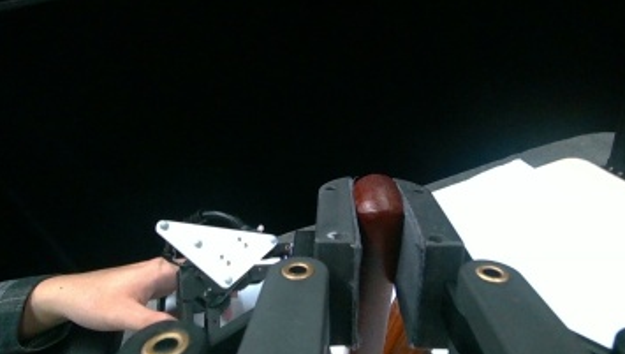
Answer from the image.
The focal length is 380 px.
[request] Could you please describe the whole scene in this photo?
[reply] A dark gripper in the foreground holds a glossy reddish-brown object with a rounded end between its two jaws. On the left, a person's hand reaches in beside a mechanical device with a white triangular plate, and white sheet-like material lies on a dark grey surface to the right. The background is almost entirely black.
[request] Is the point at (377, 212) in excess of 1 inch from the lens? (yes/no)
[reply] Yes.
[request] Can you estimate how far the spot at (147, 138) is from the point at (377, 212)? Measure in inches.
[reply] Roughly 38.1 inches.
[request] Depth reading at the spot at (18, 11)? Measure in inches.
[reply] Roughly 31.0 inches.
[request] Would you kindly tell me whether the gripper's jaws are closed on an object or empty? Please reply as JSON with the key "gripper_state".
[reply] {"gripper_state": "closed on an object"}
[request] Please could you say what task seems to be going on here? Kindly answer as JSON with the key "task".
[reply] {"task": "gripping and holding a reddish-brown object"}
